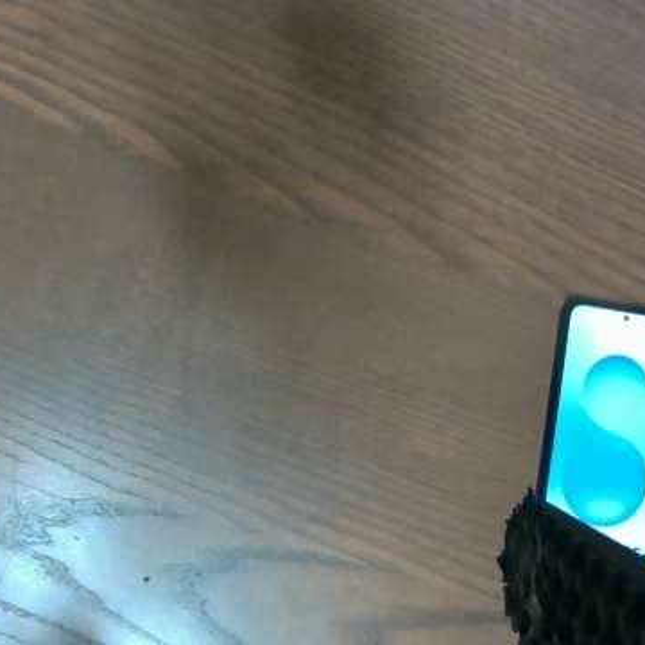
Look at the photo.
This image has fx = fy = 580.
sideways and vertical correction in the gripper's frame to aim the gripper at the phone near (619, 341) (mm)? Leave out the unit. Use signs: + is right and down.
(227, 89)

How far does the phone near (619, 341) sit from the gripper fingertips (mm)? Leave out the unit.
339

